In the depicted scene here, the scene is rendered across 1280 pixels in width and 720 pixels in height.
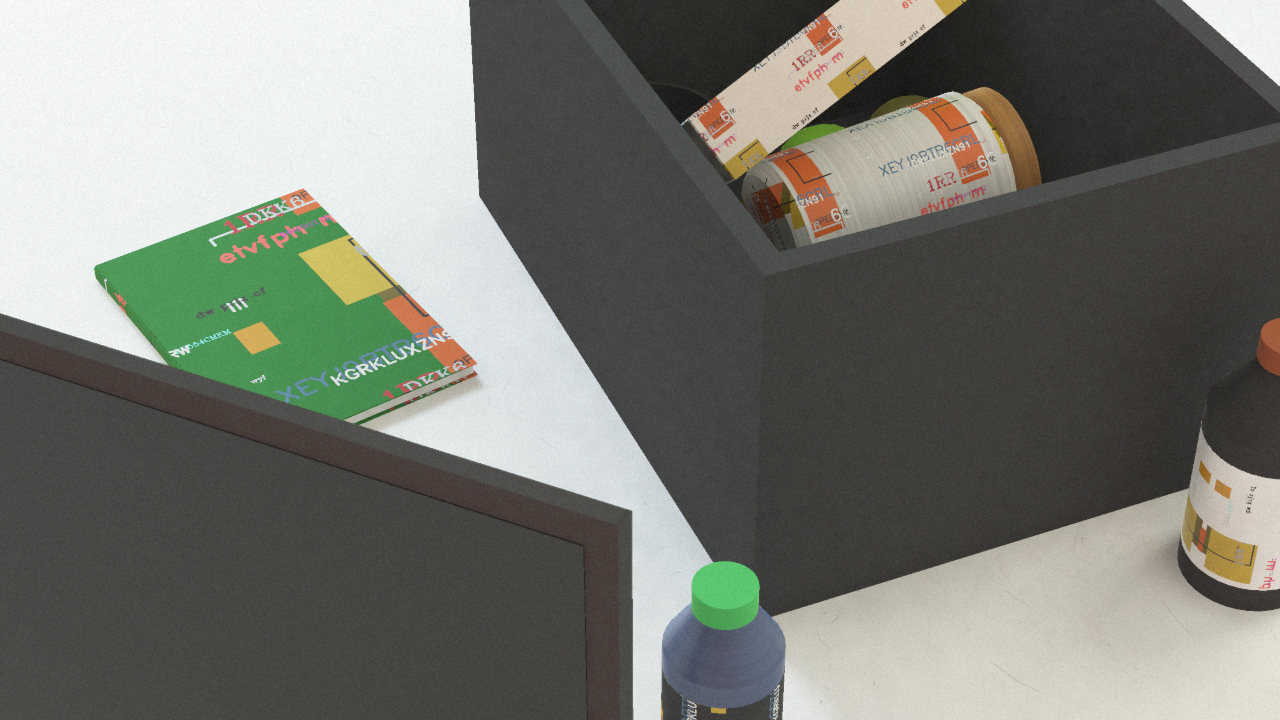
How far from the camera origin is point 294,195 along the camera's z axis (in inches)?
59.90

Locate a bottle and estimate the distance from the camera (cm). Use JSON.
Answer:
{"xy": [723, 651], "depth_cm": 109.9}

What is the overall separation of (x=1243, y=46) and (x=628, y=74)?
0.597m

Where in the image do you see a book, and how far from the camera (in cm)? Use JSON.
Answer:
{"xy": [286, 312], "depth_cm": 143.2}

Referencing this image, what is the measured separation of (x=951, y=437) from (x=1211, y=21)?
0.586 metres

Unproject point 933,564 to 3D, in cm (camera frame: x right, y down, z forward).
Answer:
(15.1, 10.5, 128.1)

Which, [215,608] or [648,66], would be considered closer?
[215,608]

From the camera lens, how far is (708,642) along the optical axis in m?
1.100

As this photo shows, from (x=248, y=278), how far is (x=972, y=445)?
1.512 feet

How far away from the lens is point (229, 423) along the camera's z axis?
2.047 ft

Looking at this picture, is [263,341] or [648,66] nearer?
[263,341]

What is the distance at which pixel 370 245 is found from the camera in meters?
1.497

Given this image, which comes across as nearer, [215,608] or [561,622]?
[561,622]

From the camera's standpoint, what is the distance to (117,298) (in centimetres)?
144.8

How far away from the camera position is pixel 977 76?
1502mm

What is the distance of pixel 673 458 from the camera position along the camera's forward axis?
130.4 cm

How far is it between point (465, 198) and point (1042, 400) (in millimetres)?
444

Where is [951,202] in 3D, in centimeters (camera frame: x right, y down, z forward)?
(15.9, -8.0, 126.7)

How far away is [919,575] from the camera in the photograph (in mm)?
1278
